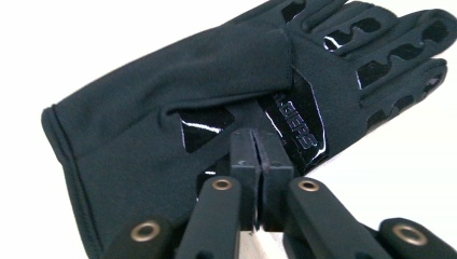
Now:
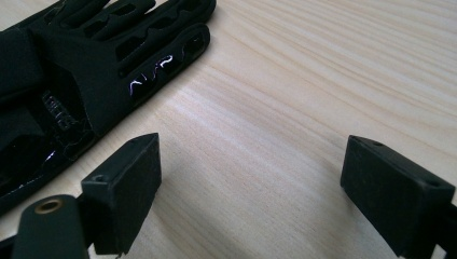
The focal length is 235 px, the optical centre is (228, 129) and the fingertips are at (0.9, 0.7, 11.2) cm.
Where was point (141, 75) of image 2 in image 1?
[380, 110]
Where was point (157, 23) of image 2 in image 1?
[400, 50]
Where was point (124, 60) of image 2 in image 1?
[366, 89]
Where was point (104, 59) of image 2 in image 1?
[345, 80]
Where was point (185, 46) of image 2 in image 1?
[425, 87]
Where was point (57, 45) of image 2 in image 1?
[301, 50]
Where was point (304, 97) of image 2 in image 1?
out of view
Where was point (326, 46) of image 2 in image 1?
out of view
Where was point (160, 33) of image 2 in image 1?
[403, 66]
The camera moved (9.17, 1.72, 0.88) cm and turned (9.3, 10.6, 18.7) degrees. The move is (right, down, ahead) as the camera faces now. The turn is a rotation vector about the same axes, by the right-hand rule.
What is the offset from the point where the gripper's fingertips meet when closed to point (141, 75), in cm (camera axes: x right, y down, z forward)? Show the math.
Match in image 1: (380, 110)
Lens distortion: small
With the camera's turn undone = (380, 110) rotated by (-9.3, -10.6, -18.7) degrees = (317, 111)
Parallax in x = 317 - 141 = 176 px
Pixels from centre = 317 - 228 = 89 px
Depth = (focal length * move right - pixels from centre * move ahead) / parallax = (235 * 9.17 - 89 * 0.88) / 176 = (2154.95 - 78.32) / 176 = 2076.63 / 176 = 11.8 cm
Right of the camera = (x - centre x) * depth / focal length = (141 - 228) * 11.8 / 235 = -4.4 cm
Down from the camera = (y - centre y) * depth / focal length = (75 - 129) * 11.8 / 235 = -2.7 cm
From the fingertips = (right, down, depth) - fingertips = (-4.4, -2.7, 11.8) - (0.9, 0.7, 11.2) = (-5.3, -3.4, 0.6) cm
Would closing now pinch that exact spot? no
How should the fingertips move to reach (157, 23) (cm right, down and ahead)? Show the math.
Match in image 1: (400, 50)
Lens distortion: small
With the camera's turn undone = (400, 50) rotated by (-9.3, -10.6, -18.7) degrees = (312, 59)
Parallax in x = 312 - 157 = 155 px
Pixels from centre = 312 - 228 = 84 px
Depth = (focal length * move right - pixels from centre * move ahead) / parallax = (235 * 9.17 - 84 * 0.88) / 155 = (2154.95 - 73.92) / 155 = 2081.03 / 155 = 13.4 cm
Right of the camera = (x - centre x) * depth / focal length = (157 - 228) * 13.4 / 235 = -4.0 cm
Down from the camera = (y - centre y) * depth / focal length = (23 - 129) * 13.4 / 235 = -6.0 cm
From the fingertips = (right, down, depth) - fingertips = (-4.0, -6.0, 13.4) - (0.9, 0.7, 11.2) = (-4.9, -6.7, 2.2) cm
Would closing now pinch that exact spot? no
